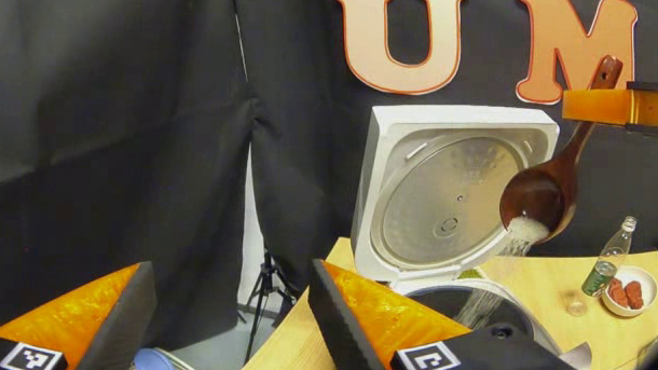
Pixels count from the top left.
Operator: What's the distance between point (x=489, y=195) and point (x=273, y=344)?
A. 20.2 cm
B. 41.2 cm
Robot: B
Operator: Of the two, point (x=273, y=344) and the open rice cooker at (x=454, y=210), which one is farther back?
A. the open rice cooker at (x=454, y=210)
B. point (x=273, y=344)
Robot: B
Operator: Give me the direct distance from point (x=441, y=273) to the open rice cooker at (x=454, y=210).
A. 7.6 cm
B. 4.9 cm
C. 3.2 cm
D. 11.8 cm
Robot: D
